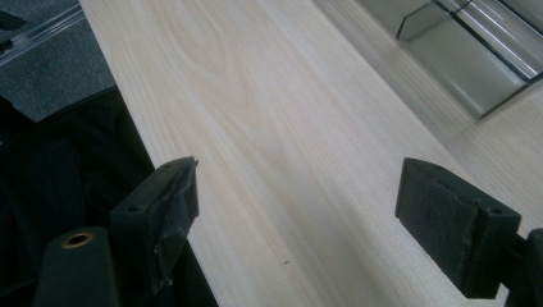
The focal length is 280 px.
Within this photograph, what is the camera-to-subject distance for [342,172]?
0.145 metres

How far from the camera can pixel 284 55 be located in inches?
6.78

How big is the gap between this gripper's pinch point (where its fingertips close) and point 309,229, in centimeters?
4.3

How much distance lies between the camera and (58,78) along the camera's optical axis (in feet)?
3.276

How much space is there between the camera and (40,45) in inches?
41.66

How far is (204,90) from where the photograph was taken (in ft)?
0.563

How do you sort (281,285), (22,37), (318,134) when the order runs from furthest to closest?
(22,37) → (318,134) → (281,285)

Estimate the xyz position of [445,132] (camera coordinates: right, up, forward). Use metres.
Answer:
(0.091, 0.011, 0.145)

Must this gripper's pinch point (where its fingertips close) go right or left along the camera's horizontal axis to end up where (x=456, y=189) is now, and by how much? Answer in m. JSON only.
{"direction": "right", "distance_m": 0.040}

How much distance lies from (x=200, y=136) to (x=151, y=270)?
10.5 centimetres

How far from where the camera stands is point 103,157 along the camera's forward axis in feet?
0.890

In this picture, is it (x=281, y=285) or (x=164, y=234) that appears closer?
(x=164, y=234)

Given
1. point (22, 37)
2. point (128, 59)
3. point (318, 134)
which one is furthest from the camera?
point (22, 37)

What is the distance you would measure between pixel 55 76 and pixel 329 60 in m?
1.190

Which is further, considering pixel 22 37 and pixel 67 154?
pixel 22 37

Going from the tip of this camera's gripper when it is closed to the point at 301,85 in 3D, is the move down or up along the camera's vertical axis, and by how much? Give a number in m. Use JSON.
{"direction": "up", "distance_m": 0.047}

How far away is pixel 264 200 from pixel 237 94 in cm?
6.6

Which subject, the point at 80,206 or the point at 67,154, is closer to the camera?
the point at 80,206

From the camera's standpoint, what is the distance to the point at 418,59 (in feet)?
0.524

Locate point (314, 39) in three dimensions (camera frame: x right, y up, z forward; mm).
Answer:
(27, 71, 173)

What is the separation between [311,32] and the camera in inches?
6.89

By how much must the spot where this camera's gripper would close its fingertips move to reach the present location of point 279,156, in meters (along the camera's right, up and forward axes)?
(-0.004, 0.005, 0.040)

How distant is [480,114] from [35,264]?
31.1cm

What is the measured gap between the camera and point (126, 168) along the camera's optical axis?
267 mm

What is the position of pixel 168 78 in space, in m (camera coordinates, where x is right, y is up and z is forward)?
(-0.066, 0.048, 0.178)

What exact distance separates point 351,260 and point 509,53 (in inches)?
5.64

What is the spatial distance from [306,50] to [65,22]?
129.5cm
